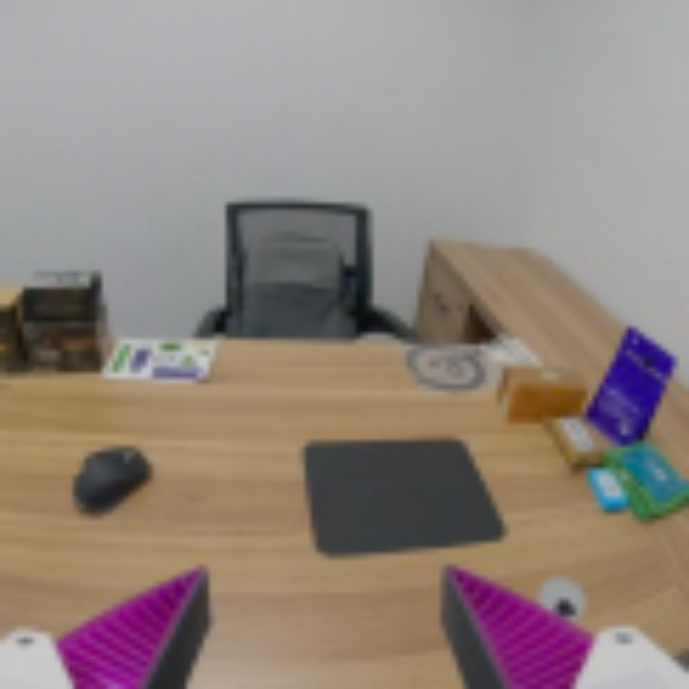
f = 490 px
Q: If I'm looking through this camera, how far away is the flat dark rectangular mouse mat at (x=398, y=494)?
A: The distance between the lens and the flat dark rectangular mouse mat at (x=398, y=494) is 25.4 in.
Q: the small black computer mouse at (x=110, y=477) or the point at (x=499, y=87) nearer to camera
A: The nearer to the camera, of the small black computer mouse at (x=110, y=477) and the point at (x=499, y=87), is the small black computer mouse at (x=110, y=477).
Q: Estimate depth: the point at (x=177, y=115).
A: The camera is separated from the point at (x=177, y=115) by 66.4 in.
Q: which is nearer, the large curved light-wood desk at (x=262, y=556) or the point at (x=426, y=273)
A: Checking the large curved light-wood desk at (x=262, y=556) against the point at (x=426, y=273), the one with less depth is the large curved light-wood desk at (x=262, y=556).
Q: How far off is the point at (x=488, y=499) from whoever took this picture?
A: The camera sees the point at (x=488, y=499) at a depth of 25.6 in.
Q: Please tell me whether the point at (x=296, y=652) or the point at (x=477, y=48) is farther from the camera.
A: Of the pair the point at (x=296, y=652) and the point at (x=477, y=48), the one farther out is the point at (x=477, y=48).
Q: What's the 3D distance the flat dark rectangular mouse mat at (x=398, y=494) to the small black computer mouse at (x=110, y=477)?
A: The vector from the flat dark rectangular mouse mat at (x=398, y=494) to the small black computer mouse at (x=110, y=477) has a length of 15.0 in.
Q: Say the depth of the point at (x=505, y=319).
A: The distance between the camera and the point at (x=505, y=319) comes out to 47.6 in.
